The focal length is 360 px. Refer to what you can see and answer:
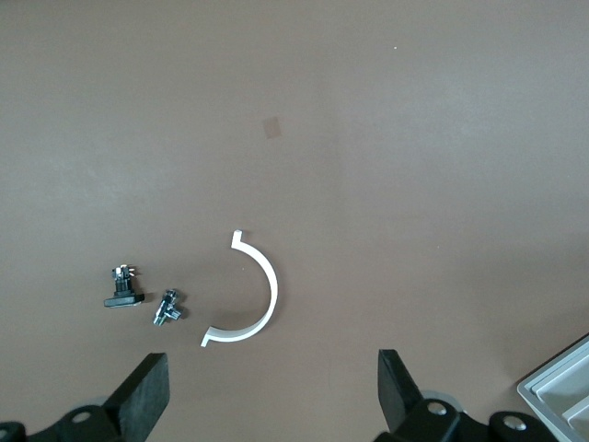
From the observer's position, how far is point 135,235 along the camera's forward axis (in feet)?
1.877

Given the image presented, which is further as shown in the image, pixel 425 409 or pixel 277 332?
pixel 277 332

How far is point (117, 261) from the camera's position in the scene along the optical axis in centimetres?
57.8

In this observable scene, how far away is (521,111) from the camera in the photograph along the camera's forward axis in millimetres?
521

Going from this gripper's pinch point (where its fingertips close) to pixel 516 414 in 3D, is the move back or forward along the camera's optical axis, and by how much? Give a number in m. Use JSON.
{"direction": "back", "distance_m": 0.068}

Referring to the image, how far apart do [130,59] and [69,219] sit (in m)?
0.272

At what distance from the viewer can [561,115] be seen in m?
0.519

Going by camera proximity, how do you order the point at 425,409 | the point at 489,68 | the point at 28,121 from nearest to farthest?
the point at 425,409 → the point at 489,68 → the point at 28,121

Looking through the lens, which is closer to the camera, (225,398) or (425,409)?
(425,409)

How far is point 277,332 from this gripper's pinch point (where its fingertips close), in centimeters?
42.9

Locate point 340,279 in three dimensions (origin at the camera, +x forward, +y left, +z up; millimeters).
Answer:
(563, -67, -86)

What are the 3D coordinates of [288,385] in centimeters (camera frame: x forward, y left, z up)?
(58.7, 1.5, -26.5)

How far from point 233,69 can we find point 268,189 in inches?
7.37

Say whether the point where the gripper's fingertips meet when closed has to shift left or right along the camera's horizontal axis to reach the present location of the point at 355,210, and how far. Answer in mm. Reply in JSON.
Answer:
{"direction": "right", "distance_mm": 100}

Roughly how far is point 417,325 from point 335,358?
141mm

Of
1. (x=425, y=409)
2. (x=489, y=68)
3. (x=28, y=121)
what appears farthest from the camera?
(x=28, y=121)

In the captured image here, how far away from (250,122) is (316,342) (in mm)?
362

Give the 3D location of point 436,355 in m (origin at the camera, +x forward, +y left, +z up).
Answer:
(0.568, -0.223, -0.210)

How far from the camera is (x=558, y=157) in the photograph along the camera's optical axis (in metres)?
0.525

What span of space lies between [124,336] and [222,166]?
1.079 feet

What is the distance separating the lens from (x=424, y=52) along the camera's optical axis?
52.0 cm

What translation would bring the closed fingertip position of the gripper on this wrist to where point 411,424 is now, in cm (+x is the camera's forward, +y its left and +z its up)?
(-6.6, -4.2, 0.7)

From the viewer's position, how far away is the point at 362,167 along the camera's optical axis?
0.542 metres

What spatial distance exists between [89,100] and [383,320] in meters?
0.577

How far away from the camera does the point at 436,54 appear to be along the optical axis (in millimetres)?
519

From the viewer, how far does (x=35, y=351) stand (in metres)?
0.604

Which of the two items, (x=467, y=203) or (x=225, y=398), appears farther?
(x=225, y=398)
